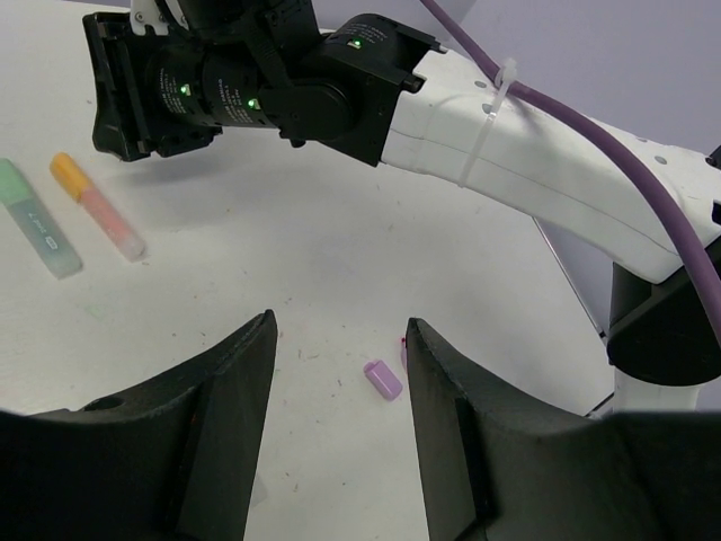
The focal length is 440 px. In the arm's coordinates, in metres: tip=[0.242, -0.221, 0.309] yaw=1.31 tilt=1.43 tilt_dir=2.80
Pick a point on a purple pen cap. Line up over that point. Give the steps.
Purple pen cap: pixel (379, 374)
Going straight down, the gripper lands at: (190, 445)
Error right in the picture: about 0.177 m
Error up in the picture: about 0.085 m
Picture right, in the arm's axes = (cos(yaw), sin(yaw)) = (cos(1.31), sin(1.31)) = (0.258, 0.966)
Picture up, in the arm's axes = (-sin(yaw), cos(yaw)) = (-0.966, 0.258)
Move = error right * picture right + error up * picture up = 0.177 * (0.258, 0.966) + 0.085 * (-0.966, 0.258) = (-0.036, 0.193) m
Target = tip + move = (0.242, -0.221) + (-0.036, 0.193) = (0.206, -0.028) m
Length of the move = sqrt((-0.036)^2 + 0.193^2) = 0.196 m
Lined up already (within 0.02 m)? 0.196 >= 0.02, so no
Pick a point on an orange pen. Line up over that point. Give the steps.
Orange pen: pixel (65, 171)
Going straight down, the gripper lands at: (190, 445)
Error right in the picture: about -0.161 m
Error up in the picture: about 0.223 m
Picture right, in the arm's axes = (cos(yaw), sin(yaw)) = (cos(1.31), sin(1.31)) = (0.258, 0.966)
Picture up, in the arm's axes = (-sin(yaw), cos(yaw)) = (-0.966, 0.258)
Move = error right * picture right + error up * picture up = -0.161 * (0.258, 0.966) + 0.223 * (-0.966, 0.258) = (-0.257, -0.098) m
Target = tip + move = (0.242, -0.221) + (-0.257, -0.098) = (-0.015, -0.319) m
Length of the move = sqrt((-0.257)^2 + (-0.098)^2) = 0.275 m
Lined up already (within 0.02 m)? 0.275 >= 0.02, so no
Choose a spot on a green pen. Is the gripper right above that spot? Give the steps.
Green pen: pixel (18, 197)
Going straight down, the gripper lands at: (190, 445)
Error right in the picture: about -0.185 m
Error up in the picture: about 0.184 m
Picture right, in the arm's axes = (cos(yaw), sin(yaw)) = (cos(1.31), sin(1.31)) = (0.258, 0.966)
Picture up, in the arm's axes = (-sin(yaw), cos(yaw)) = (-0.966, 0.258)
Move = error right * picture right + error up * picture up = -0.185 * (0.258, 0.966) + 0.184 * (-0.966, 0.258) = (-0.225, -0.131) m
Target = tip + move = (0.242, -0.221) + (-0.225, -0.131) = (0.017, -0.352) m
Length of the move = sqrt((-0.225)^2 + (-0.131)^2) = 0.260 m
Lined up (within 0.02 m)? 0.260 >= 0.02, so no
